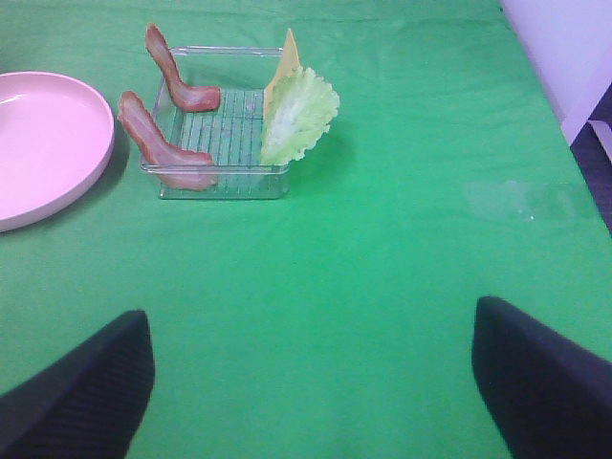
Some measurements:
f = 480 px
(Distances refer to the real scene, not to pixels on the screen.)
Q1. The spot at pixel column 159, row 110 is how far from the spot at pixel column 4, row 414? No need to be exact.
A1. 47 centimetres

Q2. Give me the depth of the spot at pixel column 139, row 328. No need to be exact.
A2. 11 centimetres

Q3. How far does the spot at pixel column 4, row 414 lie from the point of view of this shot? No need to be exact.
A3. 7 centimetres

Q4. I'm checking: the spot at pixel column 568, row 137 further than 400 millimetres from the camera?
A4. yes

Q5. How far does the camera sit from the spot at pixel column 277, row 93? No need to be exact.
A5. 48 centimetres

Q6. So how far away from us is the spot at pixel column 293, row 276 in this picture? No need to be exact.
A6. 40 centimetres

